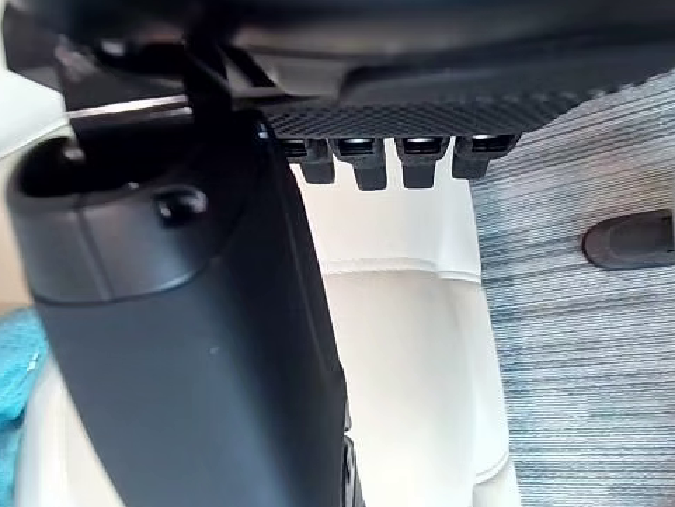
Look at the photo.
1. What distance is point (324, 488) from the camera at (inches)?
About 2.6 inches.
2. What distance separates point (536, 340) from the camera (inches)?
Maybe 22.9 inches.
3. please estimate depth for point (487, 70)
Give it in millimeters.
Roughly 52 millimeters.
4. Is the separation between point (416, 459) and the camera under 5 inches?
no
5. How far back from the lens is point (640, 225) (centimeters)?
About 47.4 centimeters from the camera.
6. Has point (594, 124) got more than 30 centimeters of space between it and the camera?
yes
